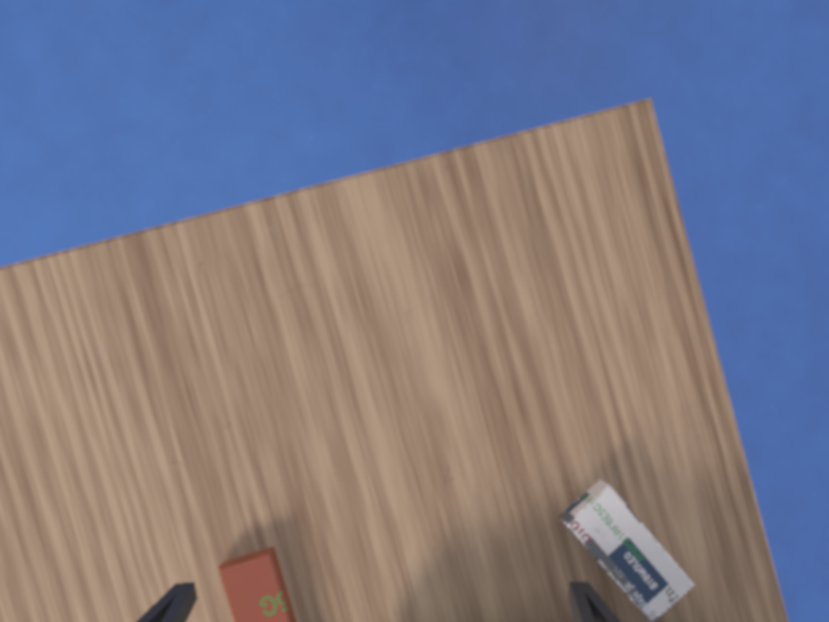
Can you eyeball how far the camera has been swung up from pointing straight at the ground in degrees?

approx. 5 degrees

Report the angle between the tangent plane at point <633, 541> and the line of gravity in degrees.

approx. 90 degrees

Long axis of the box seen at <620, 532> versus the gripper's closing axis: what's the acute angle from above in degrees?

approx. 49 degrees

